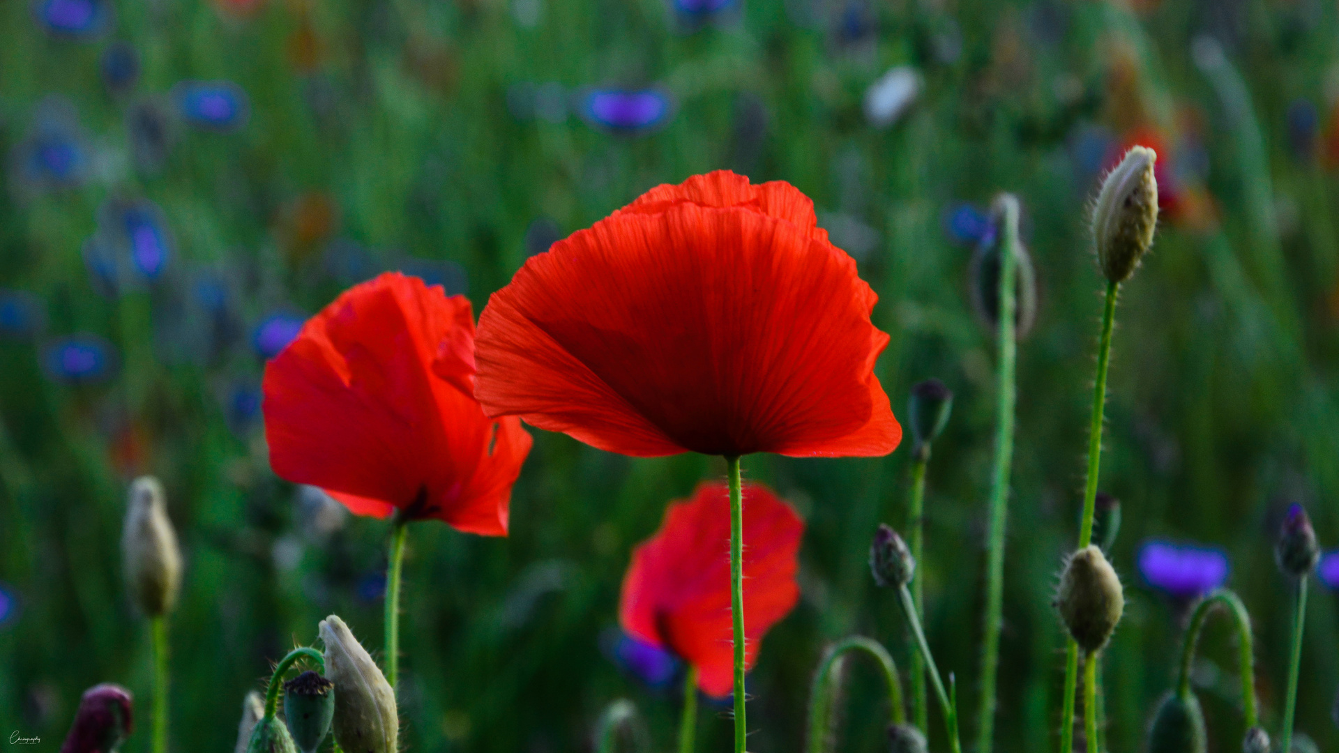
What's the depth of the purple flower at pixel (1183, 568) in this frame? A rough figure will do.
=> 503mm
camera to the pale green seed pod at pixel (150, 549) distance pls
A rough figure will do.
=> 330mm
From the viewpoint of this shot, is the green flower stem at pixel (918, 584) under 800mm away?
=> yes
